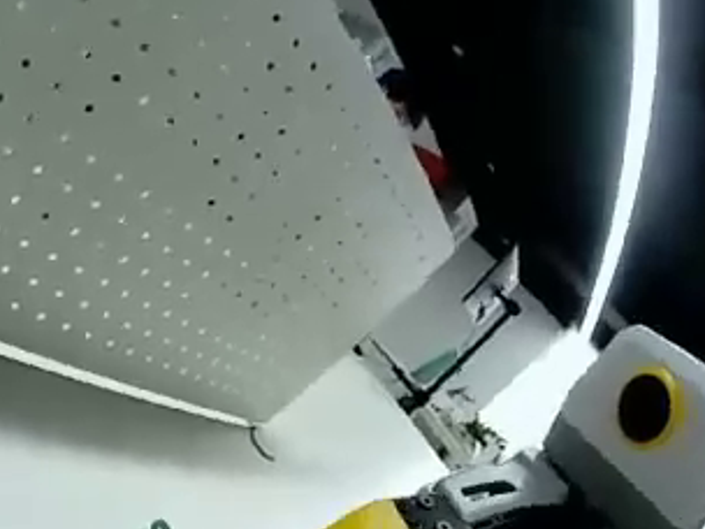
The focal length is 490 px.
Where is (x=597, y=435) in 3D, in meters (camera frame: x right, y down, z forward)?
(0.095, 0.057, 0.158)

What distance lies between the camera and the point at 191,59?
285 millimetres

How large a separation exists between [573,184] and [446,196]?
1.468 meters

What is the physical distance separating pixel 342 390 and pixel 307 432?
1.642ft

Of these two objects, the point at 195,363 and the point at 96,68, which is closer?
the point at 96,68

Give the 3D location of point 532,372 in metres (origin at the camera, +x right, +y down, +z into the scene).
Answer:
(2.071, 1.114, 5.171)

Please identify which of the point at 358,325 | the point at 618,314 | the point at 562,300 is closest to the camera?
the point at 358,325

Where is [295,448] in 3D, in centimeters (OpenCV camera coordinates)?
(-7.8, 27.9, 70.8)

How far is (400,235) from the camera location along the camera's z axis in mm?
556

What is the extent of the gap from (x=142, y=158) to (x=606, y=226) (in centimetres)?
419.3

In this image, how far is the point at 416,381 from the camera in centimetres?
227.4

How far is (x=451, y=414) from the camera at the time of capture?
367.2 cm

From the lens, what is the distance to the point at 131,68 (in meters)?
0.263

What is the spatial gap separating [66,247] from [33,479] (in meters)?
0.169

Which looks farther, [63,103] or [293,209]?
[293,209]

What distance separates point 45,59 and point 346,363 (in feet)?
5.240

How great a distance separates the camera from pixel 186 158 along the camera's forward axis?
1.078 feet

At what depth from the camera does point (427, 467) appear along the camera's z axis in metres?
1.521

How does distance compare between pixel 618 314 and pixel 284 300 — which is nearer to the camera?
pixel 284 300

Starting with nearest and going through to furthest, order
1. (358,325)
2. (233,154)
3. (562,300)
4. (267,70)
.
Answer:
1. (267,70)
2. (233,154)
3. (358,325)
4. (562,300)

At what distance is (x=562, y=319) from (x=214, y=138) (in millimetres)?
5672

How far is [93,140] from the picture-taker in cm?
27.5

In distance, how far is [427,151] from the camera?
4607 millimetres
